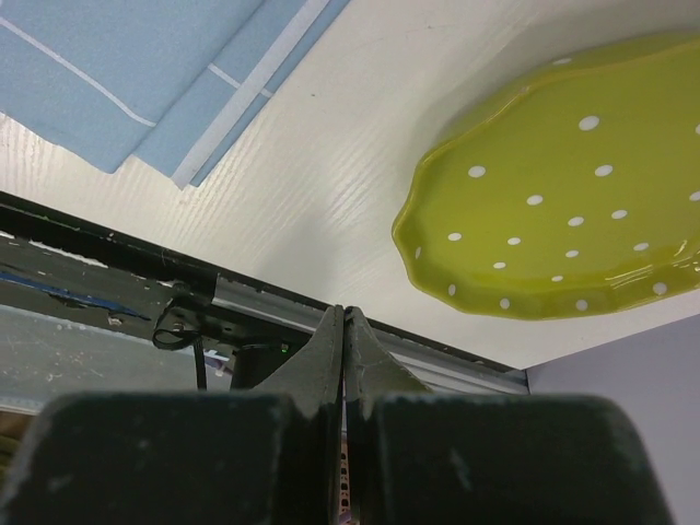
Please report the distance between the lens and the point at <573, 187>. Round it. 20cm.
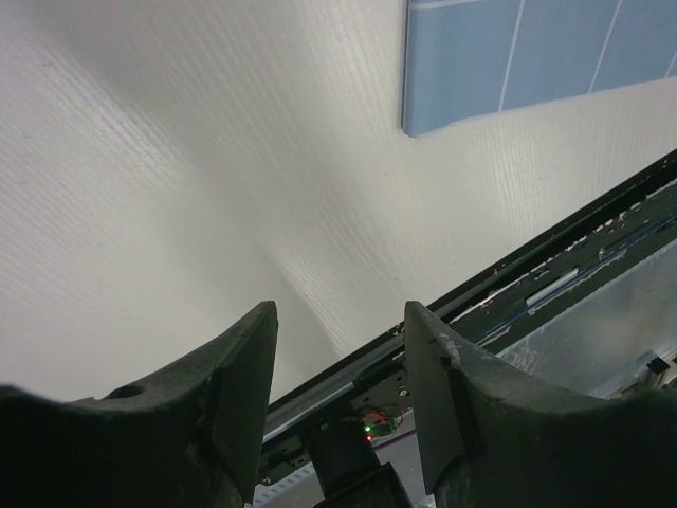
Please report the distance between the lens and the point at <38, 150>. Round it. 19cm.
